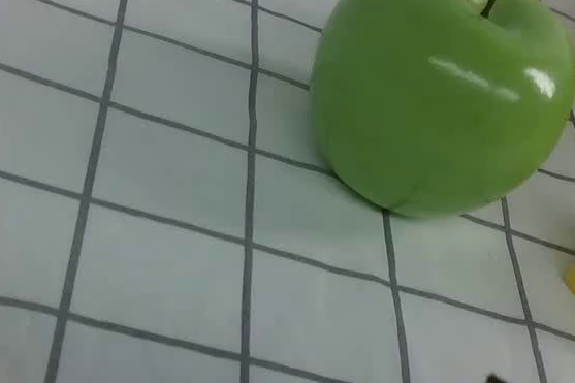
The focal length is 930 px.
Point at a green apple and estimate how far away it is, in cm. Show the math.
Position in the image: (444, 60)
Edges: (330, 18), (545, 159)
Span in pixels = √((545 − 330)² + (159 − 18)²) = 257 px
Physical span ≈ 7.7 cm
Distance from the camera = focal length × physical span ÷ span in pixels = 930 × 7.7 ÷ 257 = 27.9 cm
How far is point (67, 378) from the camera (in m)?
0.217
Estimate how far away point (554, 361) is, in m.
0.286
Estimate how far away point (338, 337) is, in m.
0.258
